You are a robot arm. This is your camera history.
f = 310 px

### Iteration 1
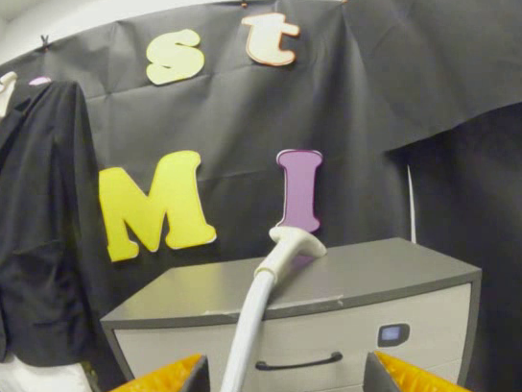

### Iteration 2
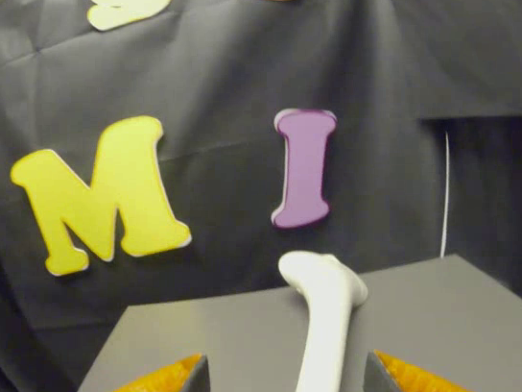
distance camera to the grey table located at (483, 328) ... 225 mm.
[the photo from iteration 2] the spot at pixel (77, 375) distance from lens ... 613 mm.
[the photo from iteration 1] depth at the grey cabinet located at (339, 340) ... 338 mm.
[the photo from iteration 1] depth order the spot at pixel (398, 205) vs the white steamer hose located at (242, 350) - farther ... The spot at pixel (398, 205).
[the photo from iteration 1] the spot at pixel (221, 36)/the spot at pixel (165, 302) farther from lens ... The spot at pixel (221, 36).
